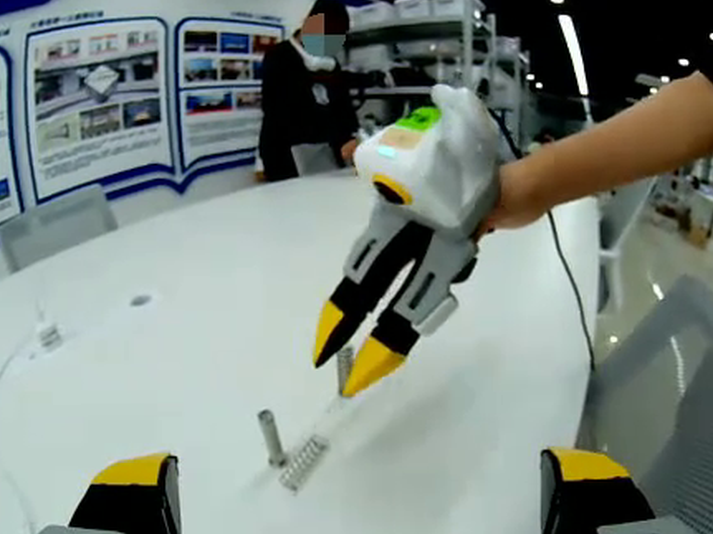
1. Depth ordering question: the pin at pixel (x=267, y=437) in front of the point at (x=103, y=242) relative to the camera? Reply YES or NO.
YES
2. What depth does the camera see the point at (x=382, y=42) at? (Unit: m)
Approximately 2.741 metres.
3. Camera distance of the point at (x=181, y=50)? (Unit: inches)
The camera is 71.0 inches from the point at (x=181, y=50).
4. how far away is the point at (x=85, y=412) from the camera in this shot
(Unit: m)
It's about 0.267 metres away.
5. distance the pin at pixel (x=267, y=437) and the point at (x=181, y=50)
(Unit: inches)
Around 98.3 inches, point to point.
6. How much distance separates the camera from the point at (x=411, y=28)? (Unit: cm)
Its depth is about 224.8 centimetres.
